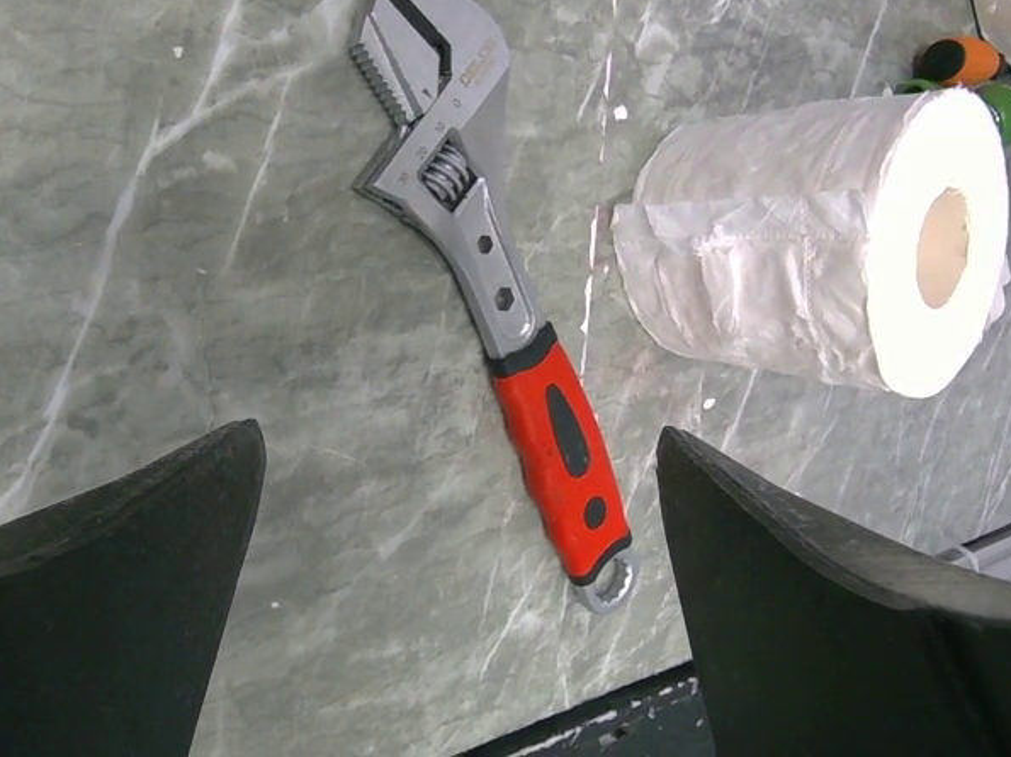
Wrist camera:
Prompt: Quick check: width of the roll at (811, 226)?
[A] 97 millimetres
[B] 191 millimetres
Response: [A] 97 millimetres

Prompt: What's the depth of the roll at (811, 226) in this frame?
[A] 388 millimetres
[B] 135 millimetres
[C] 657 millimetres
[D] 229 millimetres
Response: [D] 229 millimetres

Prompt: Farther one, the wrench at (427, 48) or the red handle at (551, 421)?
[A] the wrench
[B] the red handle
Response: [B] the red handle

